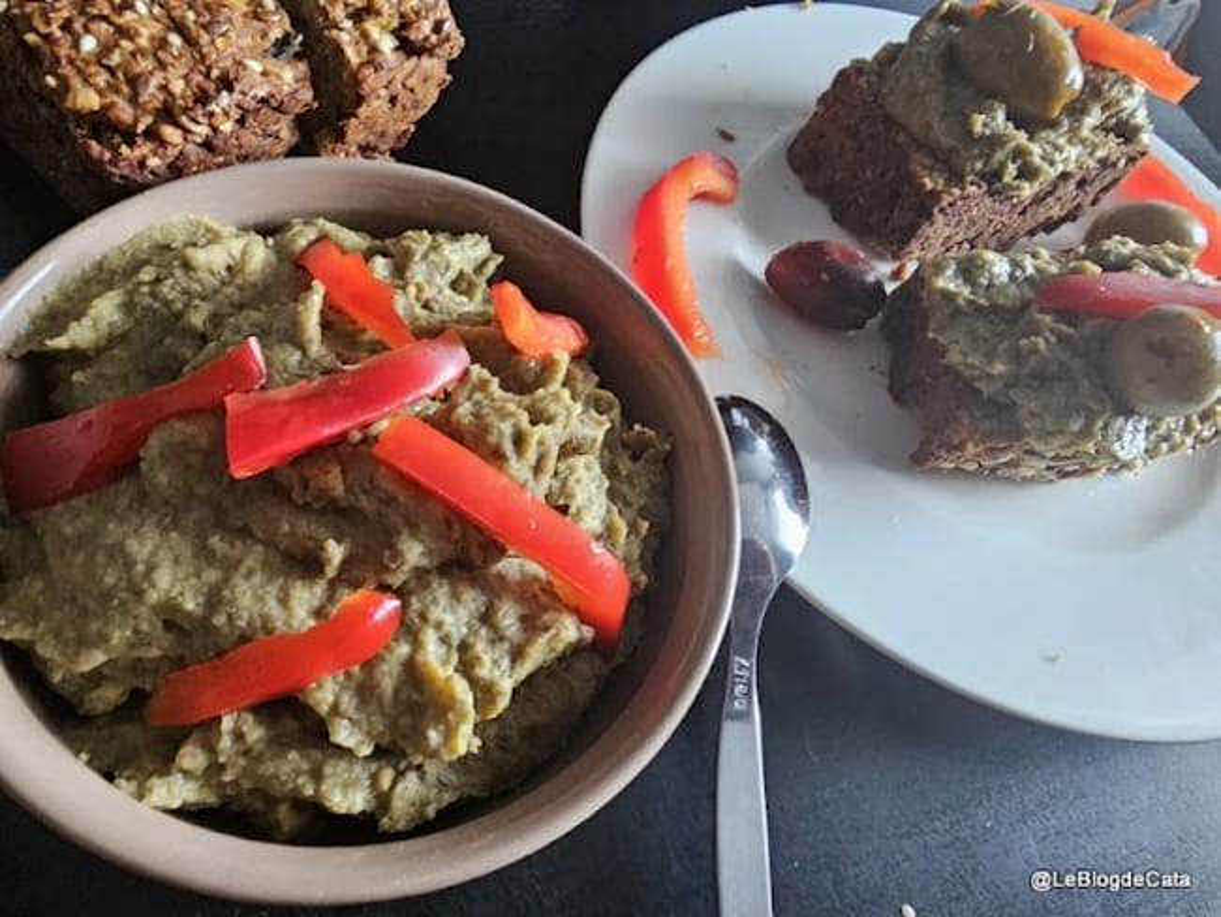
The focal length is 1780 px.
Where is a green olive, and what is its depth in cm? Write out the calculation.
Pixel: (1150, 226)
Edge pixels: (1094, 220), (1206, 230)
Size in pixels = sqrt((1206 - 1094)**2 + (230 - 220)**2) = 112 px
Physical size ~ 2.6 cm
Distance = focal length * physical size / size in pixels = 1780 * 2.6 / 112 = 41.3 cm
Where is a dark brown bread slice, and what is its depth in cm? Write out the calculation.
Pixel: (921, 185)
Edge pixels: (789, 151), (1082, 211)
Size in pixels = sqrt((1082 - 789)**2 + (211 - 151)**2) = 299 px
Physical size ~ 6.6 cm
Distance = focal length * physical size / size in pixels = 1780 * 6.6 / 299 = 39.3 cm
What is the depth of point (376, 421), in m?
0.271
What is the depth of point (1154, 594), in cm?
36.0
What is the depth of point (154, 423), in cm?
27.5
